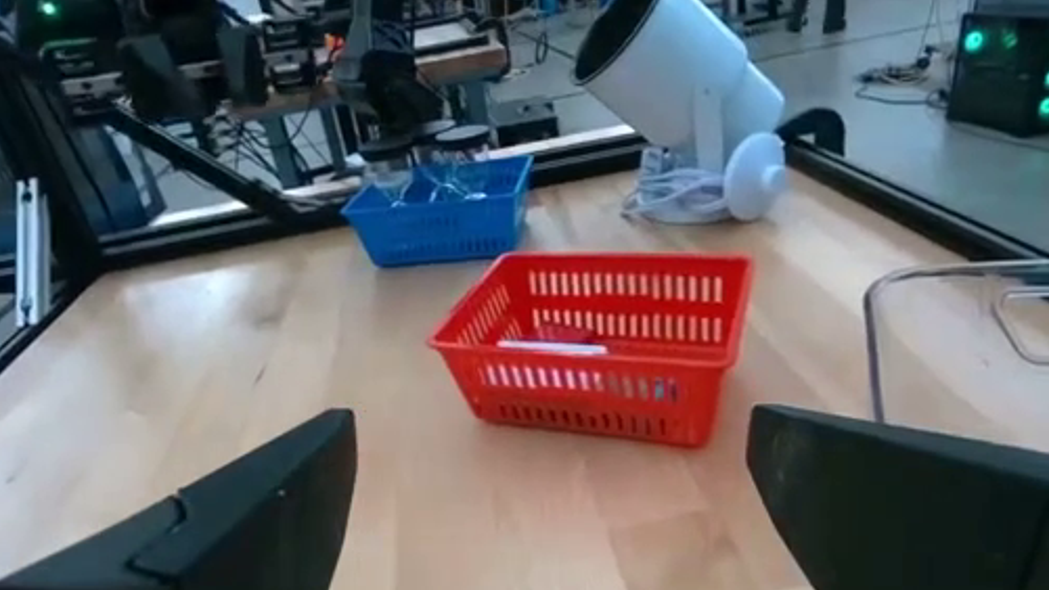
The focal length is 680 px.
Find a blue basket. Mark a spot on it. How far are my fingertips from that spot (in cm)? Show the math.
Where the fingertips would meet: at (563, 439), depth ≈ 10.9 cm
Blue basket: at (447, 231), depth ≈ 56.5 cm
Forward = object depth − fingertip depth = 56.5 − 10.9 = 45.6 cm
Right of the fingertips ≈ -5.3 cm
Down from the fingertips ≈ -9.5 cm
Total distance = √(forward² + right² + down²) = √(45.6² + (-5.3)² + (-9.5)²) = 46.9 cm
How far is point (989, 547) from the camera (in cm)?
6.3
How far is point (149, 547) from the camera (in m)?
0.063
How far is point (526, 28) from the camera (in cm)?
472.5
